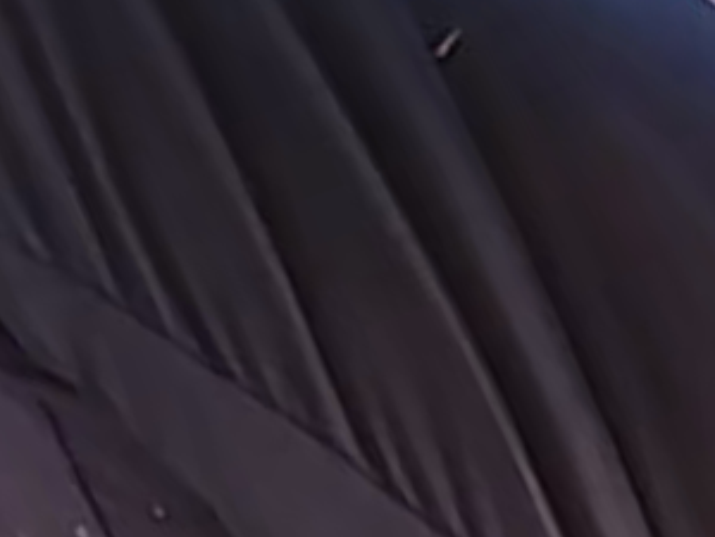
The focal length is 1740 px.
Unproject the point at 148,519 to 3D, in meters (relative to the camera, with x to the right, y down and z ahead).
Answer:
(-0.039, 0.046, 0.322)

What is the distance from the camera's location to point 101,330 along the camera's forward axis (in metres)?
0.281

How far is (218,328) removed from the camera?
27.9cm

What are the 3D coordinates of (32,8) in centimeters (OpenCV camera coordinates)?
(-5.0, -4.0, 26.6)

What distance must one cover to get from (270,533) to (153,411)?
35 mm

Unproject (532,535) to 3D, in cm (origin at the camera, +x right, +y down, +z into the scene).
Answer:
(3.0, 4.5, 30.0)

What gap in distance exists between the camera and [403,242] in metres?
0.280

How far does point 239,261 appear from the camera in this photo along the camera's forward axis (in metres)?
0.276

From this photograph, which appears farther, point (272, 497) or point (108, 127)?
point (272, 497)

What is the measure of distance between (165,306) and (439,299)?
44 millimetres

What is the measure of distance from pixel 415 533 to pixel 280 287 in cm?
5.3

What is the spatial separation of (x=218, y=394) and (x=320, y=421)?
0.057 feet

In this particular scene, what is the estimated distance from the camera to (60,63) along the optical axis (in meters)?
0.268

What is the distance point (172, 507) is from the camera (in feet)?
1.053

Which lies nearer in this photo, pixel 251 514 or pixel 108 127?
pixel 108 127

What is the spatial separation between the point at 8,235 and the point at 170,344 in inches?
1.23

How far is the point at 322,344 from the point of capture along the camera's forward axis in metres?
0.281

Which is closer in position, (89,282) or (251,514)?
(89,282)

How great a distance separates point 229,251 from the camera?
275 mm

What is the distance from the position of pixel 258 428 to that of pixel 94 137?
56 mm

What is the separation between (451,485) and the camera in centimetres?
29.5
